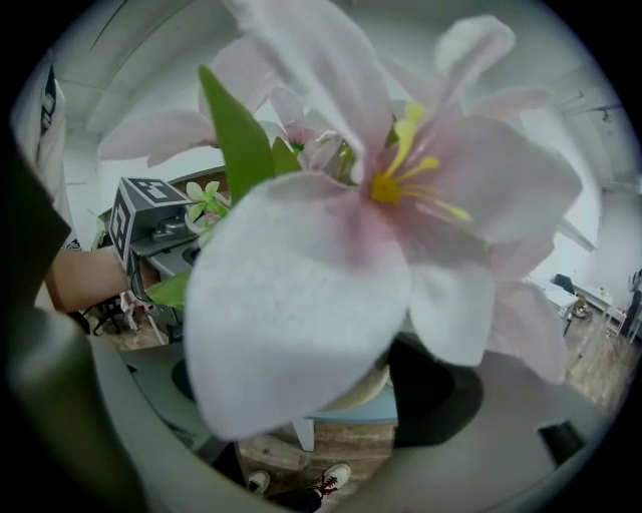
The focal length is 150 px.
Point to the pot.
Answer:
(368,388)

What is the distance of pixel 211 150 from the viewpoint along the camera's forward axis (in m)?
0.709

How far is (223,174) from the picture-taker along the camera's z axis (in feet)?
2.868

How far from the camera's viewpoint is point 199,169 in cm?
75.4

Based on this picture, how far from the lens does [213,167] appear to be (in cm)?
74.7
